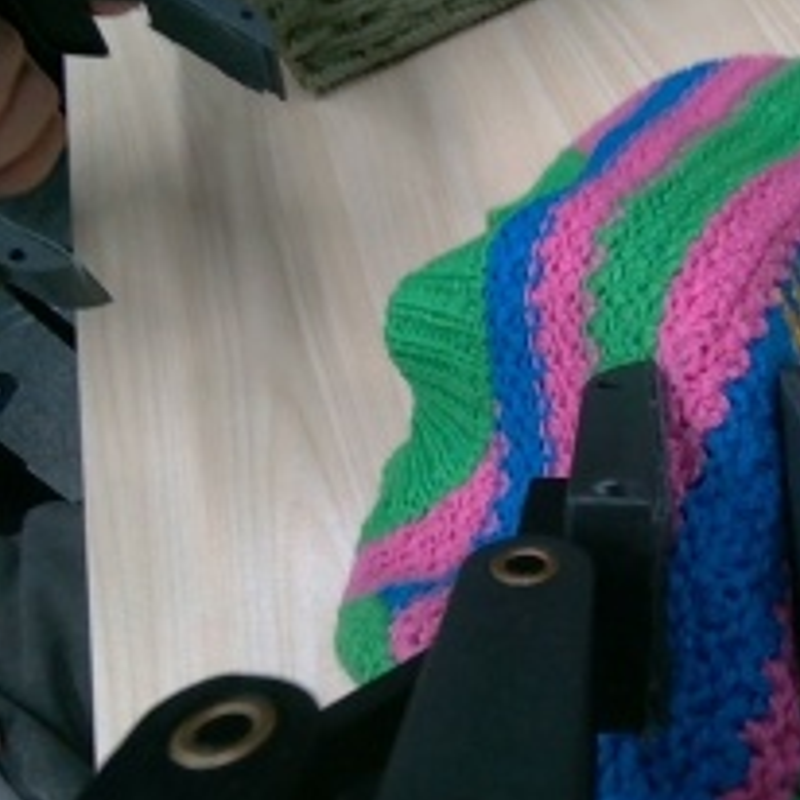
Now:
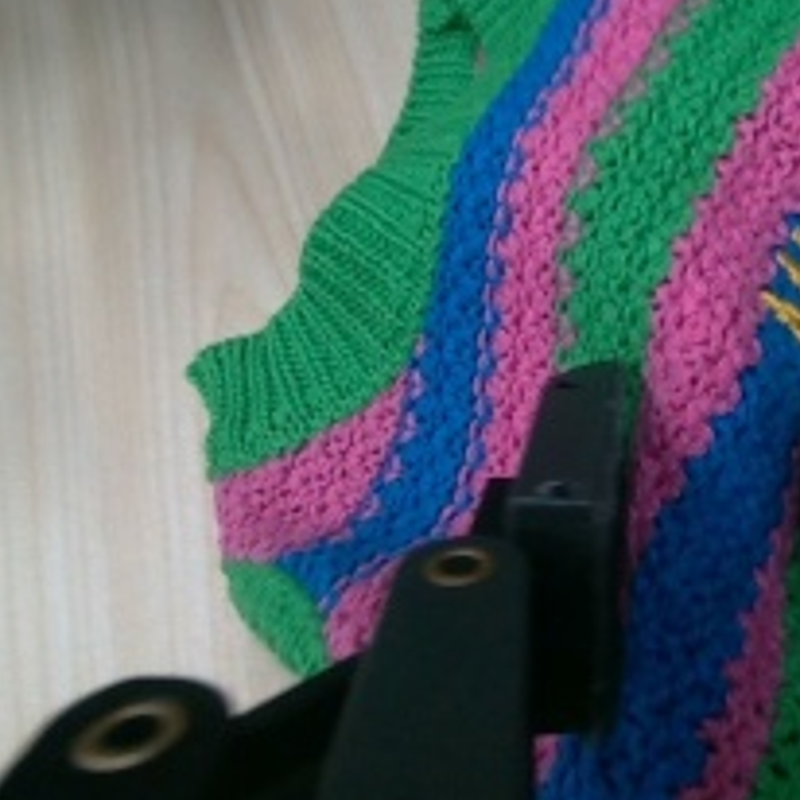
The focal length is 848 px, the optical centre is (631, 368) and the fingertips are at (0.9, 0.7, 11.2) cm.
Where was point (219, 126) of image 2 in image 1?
[290, 384]
